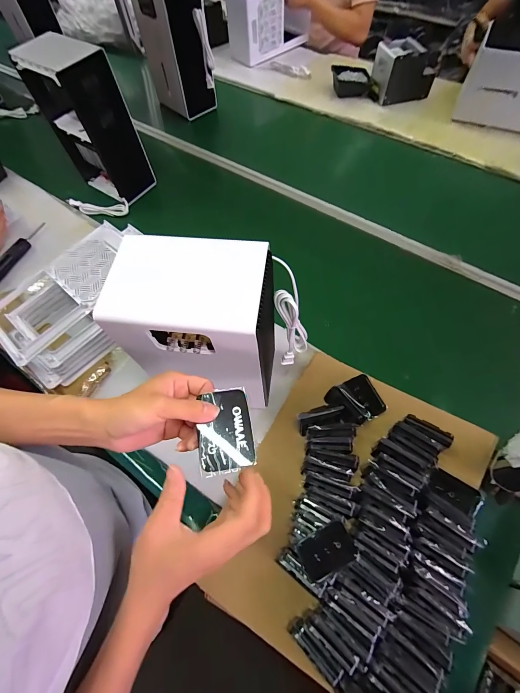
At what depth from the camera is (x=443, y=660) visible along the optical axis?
42.9 centimetres

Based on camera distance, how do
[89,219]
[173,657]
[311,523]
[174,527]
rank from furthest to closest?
[173,657] → [89,219] → [311,523] → [174,527]

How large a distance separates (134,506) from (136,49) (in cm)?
197.3

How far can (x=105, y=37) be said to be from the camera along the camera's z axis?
1512 mm

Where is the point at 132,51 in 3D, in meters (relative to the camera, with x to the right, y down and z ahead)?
(-0.610, -1.410, 1.499)

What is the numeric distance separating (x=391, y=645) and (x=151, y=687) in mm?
1305

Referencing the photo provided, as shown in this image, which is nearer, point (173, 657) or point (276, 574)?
point (276, 574)

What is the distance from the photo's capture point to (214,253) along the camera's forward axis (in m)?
0.415

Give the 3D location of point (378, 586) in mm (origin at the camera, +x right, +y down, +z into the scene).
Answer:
(179, 360, 471)

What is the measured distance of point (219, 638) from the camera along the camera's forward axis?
127.1 centimetres

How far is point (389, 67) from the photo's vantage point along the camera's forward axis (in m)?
1.109

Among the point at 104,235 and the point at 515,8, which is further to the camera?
the point at 515,8

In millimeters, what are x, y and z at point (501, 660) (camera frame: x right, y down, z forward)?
(419, 545, 544)

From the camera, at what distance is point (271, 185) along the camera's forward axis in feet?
3.391

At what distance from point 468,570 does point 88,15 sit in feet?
8.072

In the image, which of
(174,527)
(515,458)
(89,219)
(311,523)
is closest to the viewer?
(174,527)

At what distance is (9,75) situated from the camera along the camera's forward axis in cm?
154.6

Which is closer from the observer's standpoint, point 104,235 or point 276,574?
point 276,574

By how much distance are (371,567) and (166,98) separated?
1644 mm

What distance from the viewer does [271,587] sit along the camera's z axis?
0.521 m

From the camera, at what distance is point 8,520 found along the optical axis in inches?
8.73

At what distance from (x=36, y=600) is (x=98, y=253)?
27.39 inches

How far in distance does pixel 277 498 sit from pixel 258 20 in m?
1.749
